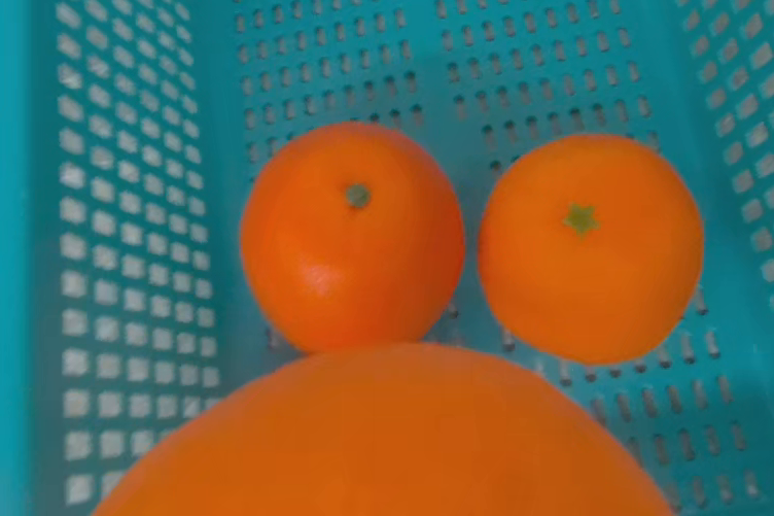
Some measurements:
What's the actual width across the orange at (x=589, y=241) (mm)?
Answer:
70
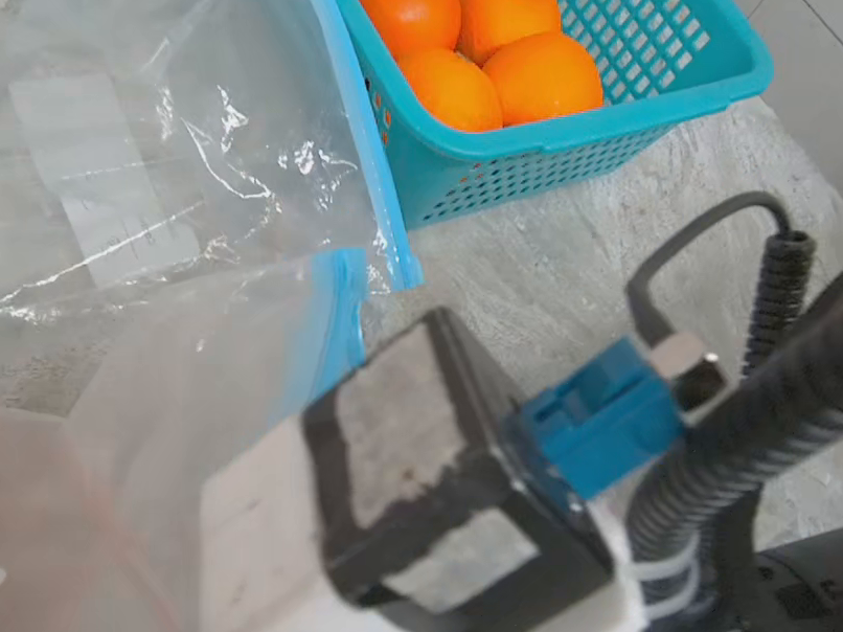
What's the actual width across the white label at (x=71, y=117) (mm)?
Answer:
45
